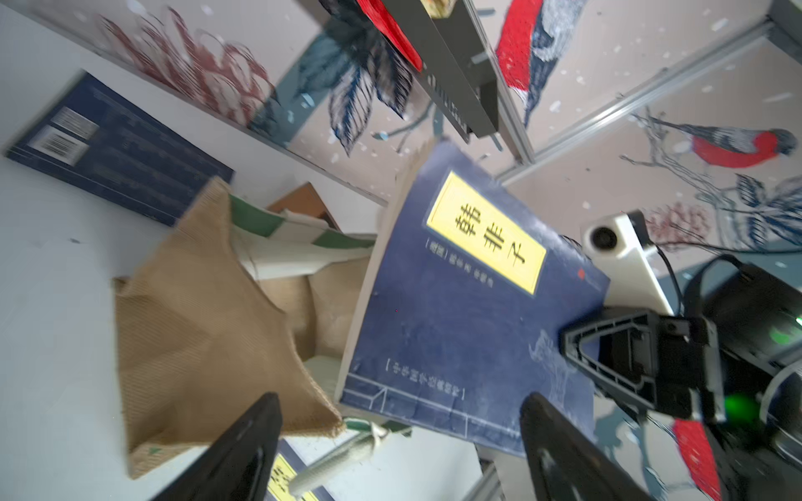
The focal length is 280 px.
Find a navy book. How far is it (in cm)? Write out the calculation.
Location: (477, 282)
Endpoints: (455, 436), (522, 203)
Apparent size = √((522 − 455)² + (436 − 203)²) = 242 px
Physical size ≈ 13.1 cm
Distance = focal length × physical size / apparent size = 280 × 13.1 / 242 = 15.2 cm
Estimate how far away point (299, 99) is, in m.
0.554
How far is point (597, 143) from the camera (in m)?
0.785
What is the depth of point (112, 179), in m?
0.326
